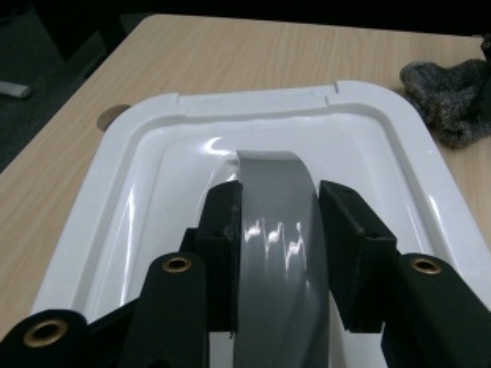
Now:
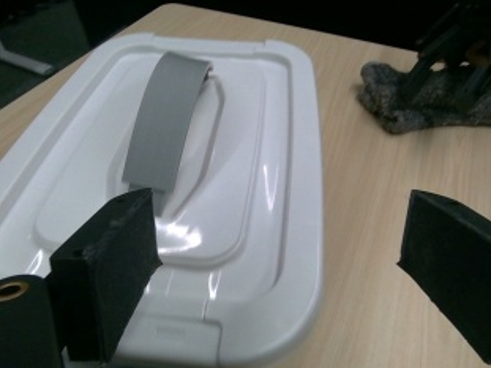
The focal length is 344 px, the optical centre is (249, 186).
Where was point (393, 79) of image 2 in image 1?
[444, 81]
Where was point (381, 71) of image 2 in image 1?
[427, 73]
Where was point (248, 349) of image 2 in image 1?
out of view
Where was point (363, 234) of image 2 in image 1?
hidden
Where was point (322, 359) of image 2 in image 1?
out of view
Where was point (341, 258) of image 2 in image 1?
hidden
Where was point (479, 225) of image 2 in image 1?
on the gripper
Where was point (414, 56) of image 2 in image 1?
[448, 40]
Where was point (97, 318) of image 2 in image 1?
on the gripper
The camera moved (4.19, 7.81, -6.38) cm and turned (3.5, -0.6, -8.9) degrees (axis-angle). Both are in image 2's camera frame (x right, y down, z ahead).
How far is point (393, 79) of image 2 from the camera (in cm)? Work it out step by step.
Match in image 1: (444, 81)
Lens distortion: small
With the camera's turn undone = (444, 81) rotated by (-3.5, 0.6, 8.9) degrees = (458, 134)
Disparity in x = 458 − 393 = 65 px
Pixels from centre = 458 − 249 = 209 px
Depth = (focal length × move right − pixels from centre × move ahead) / disparity = (344 × 4.19 − 209 × (-6.38)) / 65 = (1441.36 − (-1333.42)) / 65 = 2774.78 / 65 = 42.7 cm
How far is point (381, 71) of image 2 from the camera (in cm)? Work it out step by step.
Match in image 1: (427, 73)
Lens distortion: small
With the camera's turn undone = (427, 73) rotated by (-3.5, 0.6, 8.9) degrees = (442, 124)
Disparity in x = 442 − 381 = 61 px
Pixels from centre = 442 − 249 = 193 px
Depth = (focal length × move right − pixels from centre × move ahead) / disparity = (344 × 4.19 − 193 × (-6.38)) / 61 = (1441.36 − (-1231.34)) / 61 = 2672.7 / 61 = 43.8 cm
